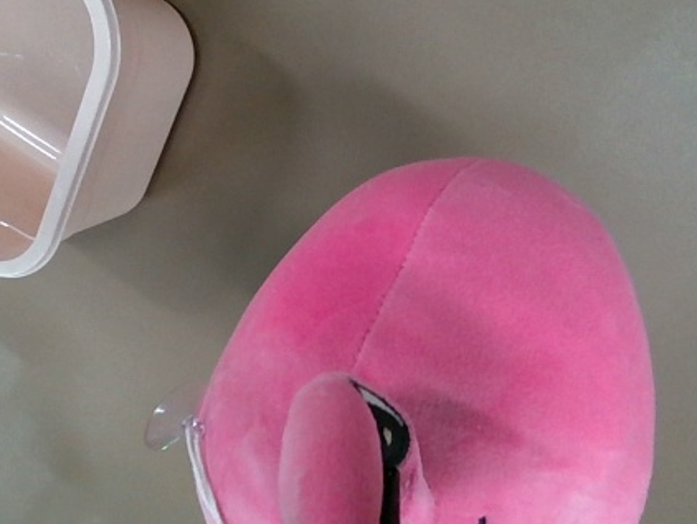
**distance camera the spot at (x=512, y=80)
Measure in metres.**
0.458 metres.

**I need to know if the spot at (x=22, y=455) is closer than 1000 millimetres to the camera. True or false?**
True.

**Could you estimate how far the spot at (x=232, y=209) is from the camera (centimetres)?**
56.4 centimetres.

